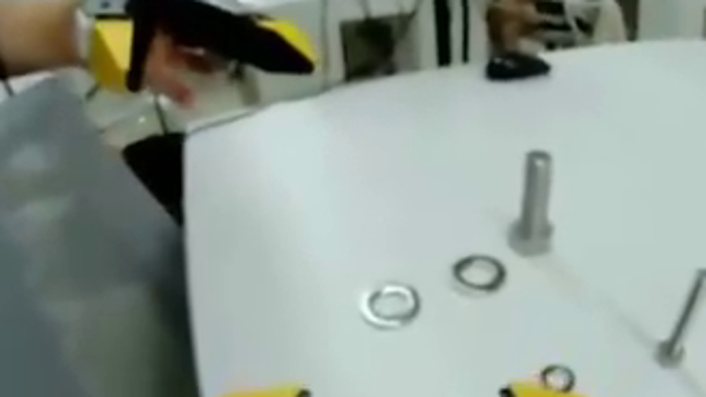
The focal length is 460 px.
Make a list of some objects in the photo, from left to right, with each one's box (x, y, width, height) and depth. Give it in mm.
silver metal washer: [361, 283, 60, 45]; 264 mm
silver metal washer: [453, 255, 54, 38]; 282 mm
silver metal bolt: [507, 151, 46, 106]; 289 mm
silver metal washer: [540, 365, 36, 28]; 205 mm

